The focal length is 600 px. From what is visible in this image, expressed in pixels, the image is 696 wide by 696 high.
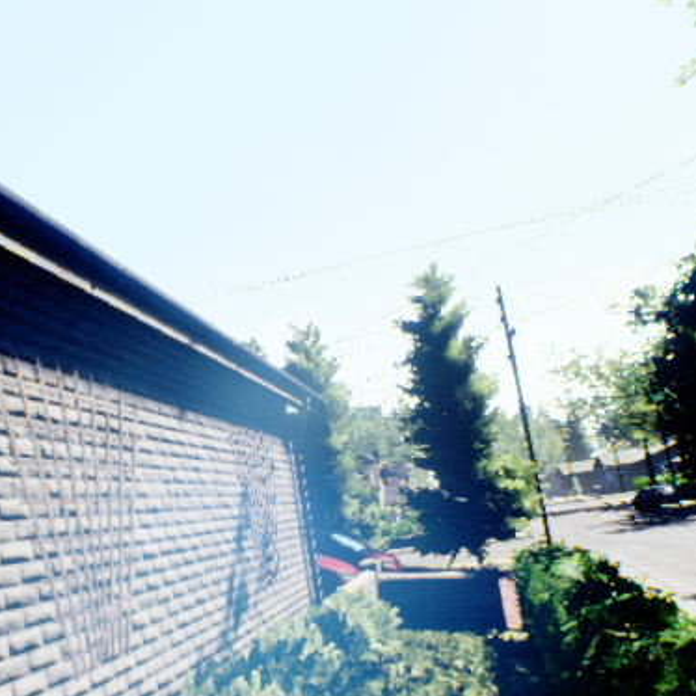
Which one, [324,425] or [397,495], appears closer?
[324,425]

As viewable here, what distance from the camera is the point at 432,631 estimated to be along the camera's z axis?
1162cm

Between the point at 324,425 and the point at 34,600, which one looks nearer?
the point at 34,600

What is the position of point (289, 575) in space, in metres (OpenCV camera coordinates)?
(-0.74, 2.92, 7.23)

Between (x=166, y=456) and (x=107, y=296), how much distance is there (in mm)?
1424

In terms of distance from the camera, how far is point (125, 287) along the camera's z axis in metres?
4.02

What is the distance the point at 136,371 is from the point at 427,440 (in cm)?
2001

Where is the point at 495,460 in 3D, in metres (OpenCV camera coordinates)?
(5.49, 4.40, 23.20)

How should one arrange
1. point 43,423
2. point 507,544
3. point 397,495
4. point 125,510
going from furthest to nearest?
point 397,495, point 507,544, point 125,510, point 43,423

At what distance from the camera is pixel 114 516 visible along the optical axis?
3813 millimetres

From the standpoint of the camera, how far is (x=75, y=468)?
3504 mm

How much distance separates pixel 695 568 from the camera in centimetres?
1804

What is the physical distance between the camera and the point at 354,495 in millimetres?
24047

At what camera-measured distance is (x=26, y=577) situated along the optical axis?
2864 millimetres

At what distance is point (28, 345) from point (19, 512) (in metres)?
1.03

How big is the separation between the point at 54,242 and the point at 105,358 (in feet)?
3.74

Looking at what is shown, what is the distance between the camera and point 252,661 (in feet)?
13.9

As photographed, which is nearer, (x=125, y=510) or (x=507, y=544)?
(x=125, y=510)

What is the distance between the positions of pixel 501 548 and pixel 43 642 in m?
31.9

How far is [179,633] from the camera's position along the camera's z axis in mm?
4260

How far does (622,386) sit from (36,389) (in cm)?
7575

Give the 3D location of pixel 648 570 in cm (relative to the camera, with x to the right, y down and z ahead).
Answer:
(897, 683, 1860)

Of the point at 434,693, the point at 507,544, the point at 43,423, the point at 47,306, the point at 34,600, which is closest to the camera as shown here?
the point at 34,600
